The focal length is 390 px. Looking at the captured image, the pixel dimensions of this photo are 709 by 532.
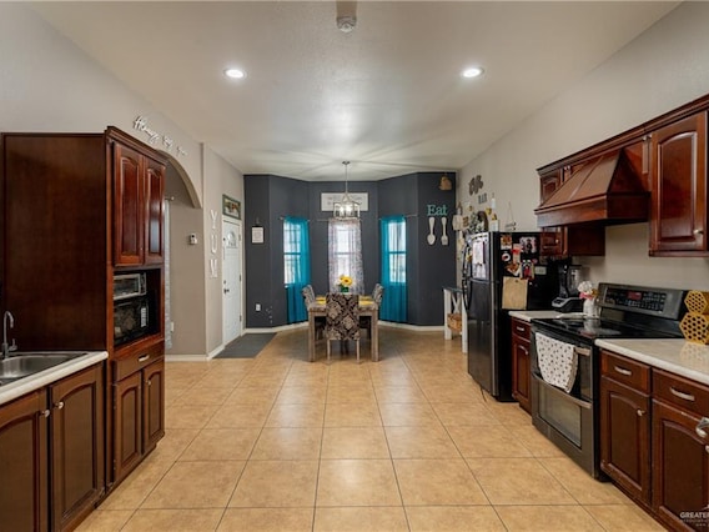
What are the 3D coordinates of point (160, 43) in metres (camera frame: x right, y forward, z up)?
(-1.37, 2.77, 1.57)

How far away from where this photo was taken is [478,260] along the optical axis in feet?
13.5

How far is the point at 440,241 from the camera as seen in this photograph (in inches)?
286

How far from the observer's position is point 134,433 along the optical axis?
8.33ft

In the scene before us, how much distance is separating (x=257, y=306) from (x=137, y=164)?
196 inches

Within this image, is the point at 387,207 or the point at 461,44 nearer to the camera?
the point at 461,44

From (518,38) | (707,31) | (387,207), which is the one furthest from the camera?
(387,207)

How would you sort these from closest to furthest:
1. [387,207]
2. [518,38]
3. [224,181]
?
1. [518,38]
2. [224,181]
3. [387,207]

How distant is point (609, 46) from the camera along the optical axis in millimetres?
2895

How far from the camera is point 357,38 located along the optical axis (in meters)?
2.76

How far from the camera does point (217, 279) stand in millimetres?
5955

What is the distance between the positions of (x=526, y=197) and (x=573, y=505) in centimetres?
319

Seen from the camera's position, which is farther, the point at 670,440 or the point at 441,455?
the point at 441,455

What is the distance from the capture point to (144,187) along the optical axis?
8.56 ft

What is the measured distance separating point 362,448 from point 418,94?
3142 millimetres

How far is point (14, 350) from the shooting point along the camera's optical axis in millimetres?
2125

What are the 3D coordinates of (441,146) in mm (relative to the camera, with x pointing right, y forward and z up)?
(1229, 5582, 1692)

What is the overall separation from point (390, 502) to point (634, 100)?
3171mm

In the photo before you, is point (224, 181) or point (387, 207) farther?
point (387, 207)

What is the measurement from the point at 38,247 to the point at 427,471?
271 centimetres

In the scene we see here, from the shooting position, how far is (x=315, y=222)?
8003 millimetres

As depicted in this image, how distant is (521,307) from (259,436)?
260 centimetres

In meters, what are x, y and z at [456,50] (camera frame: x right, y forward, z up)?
(0.76, 2.95, 1.61)
